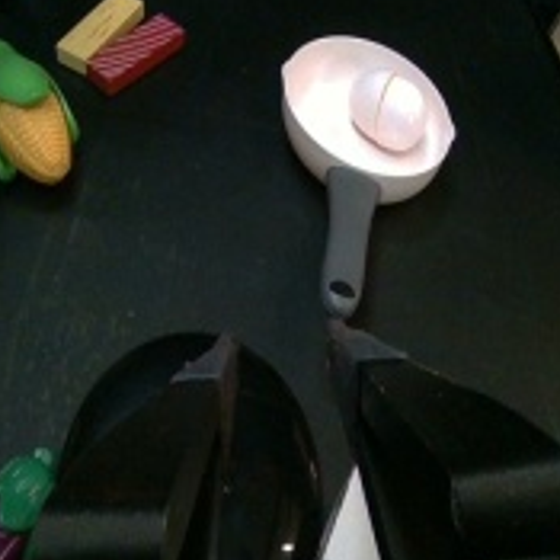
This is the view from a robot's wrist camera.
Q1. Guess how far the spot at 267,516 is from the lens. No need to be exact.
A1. 198 millimeters

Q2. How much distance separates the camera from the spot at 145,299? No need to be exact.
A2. 248 millimeters

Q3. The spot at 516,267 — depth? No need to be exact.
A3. 301 millimeters

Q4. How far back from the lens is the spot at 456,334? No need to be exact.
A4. 268 millimeters

